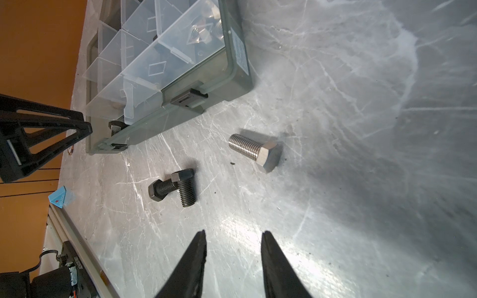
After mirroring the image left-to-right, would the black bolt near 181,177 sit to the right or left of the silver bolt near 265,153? Right.
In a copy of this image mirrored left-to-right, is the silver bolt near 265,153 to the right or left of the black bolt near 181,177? Left.
